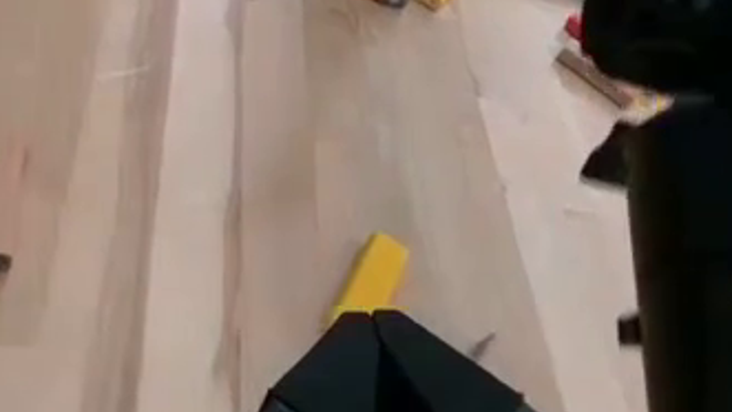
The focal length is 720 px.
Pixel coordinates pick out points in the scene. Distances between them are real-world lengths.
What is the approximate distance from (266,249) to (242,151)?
0.07 metres

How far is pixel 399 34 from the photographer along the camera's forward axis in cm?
56.8

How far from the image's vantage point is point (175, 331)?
0.34 metres

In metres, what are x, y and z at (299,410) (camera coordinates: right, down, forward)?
(-0.007, 0.020, 0.071)

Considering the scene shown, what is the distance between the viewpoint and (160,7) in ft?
1.56

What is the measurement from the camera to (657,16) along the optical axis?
0.721ft

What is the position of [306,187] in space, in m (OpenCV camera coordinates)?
(-0.036, -0.011, 0.427)

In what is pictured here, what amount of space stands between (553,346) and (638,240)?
0.22 meters

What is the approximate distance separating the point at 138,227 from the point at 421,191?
0.19 metres

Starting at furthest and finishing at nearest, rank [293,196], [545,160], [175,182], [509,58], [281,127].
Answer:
[509,58] > [545,160] > [281,127] > [293,196] > [175,182]

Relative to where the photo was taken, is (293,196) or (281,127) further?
(281,127)

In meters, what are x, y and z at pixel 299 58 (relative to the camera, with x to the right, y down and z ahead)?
(-0.047, -0.103, 0.501)

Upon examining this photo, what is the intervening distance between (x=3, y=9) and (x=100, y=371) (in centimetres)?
24.2

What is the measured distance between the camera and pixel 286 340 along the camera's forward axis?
0.36 m

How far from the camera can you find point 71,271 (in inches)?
13.05

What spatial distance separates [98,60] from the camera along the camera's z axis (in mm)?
421

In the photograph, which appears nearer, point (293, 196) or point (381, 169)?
point (293, 196)

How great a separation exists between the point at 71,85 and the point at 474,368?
377 millimetres

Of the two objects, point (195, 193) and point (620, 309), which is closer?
point (195, 193)

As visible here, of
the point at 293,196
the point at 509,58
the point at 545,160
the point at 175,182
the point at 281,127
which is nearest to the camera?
the point at 175,182

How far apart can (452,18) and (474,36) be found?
25 mm

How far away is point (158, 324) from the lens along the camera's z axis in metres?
0.33

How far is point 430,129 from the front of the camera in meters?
0.51
